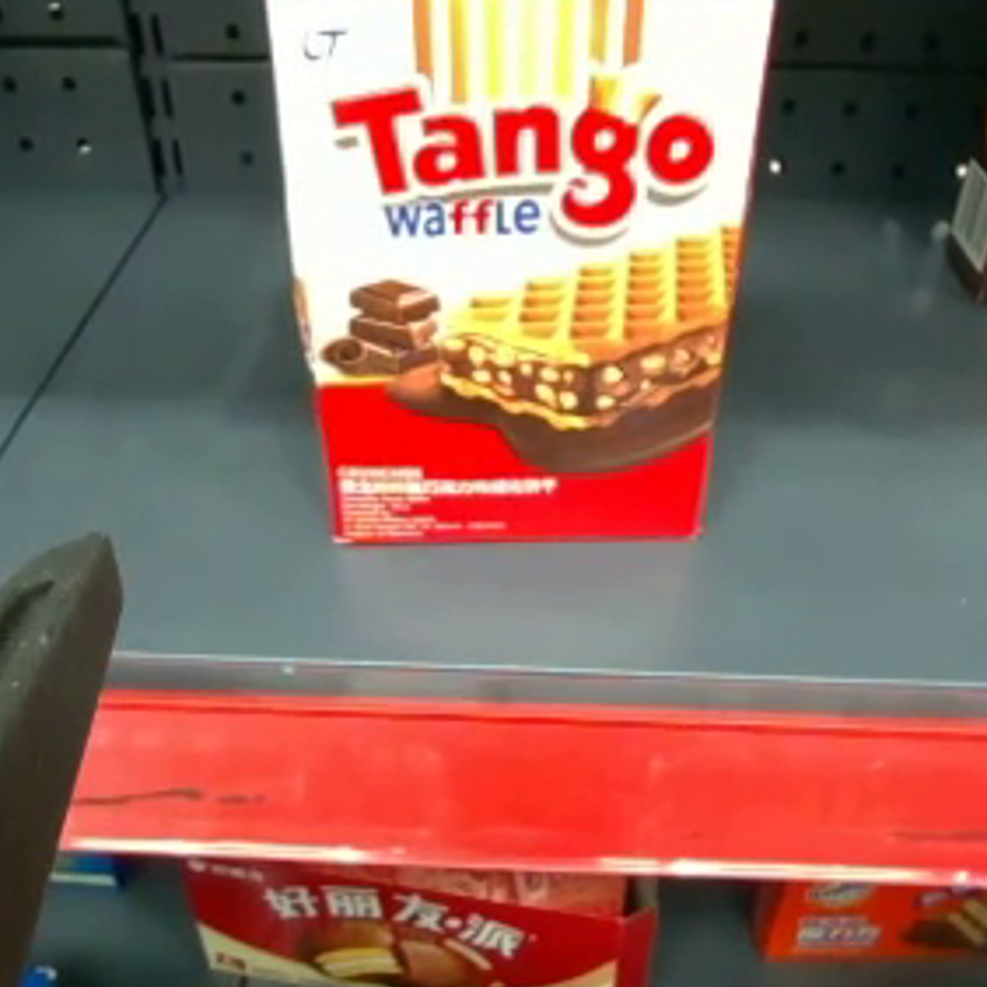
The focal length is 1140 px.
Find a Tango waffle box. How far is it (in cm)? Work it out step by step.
Position in the image: (516, 117)
Edge pixels: (295, 262), (736, 262)
Apparent size = 736 − 295 = 441 px
True size ≈ 9.4 cm
Distance from the camera = focal length × true size ÷ apparent size = 1140 × 9.4 ÷ 441 = 24.3 cm
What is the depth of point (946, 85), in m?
0.419
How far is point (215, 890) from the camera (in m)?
0.585
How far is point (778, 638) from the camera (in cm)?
25.9
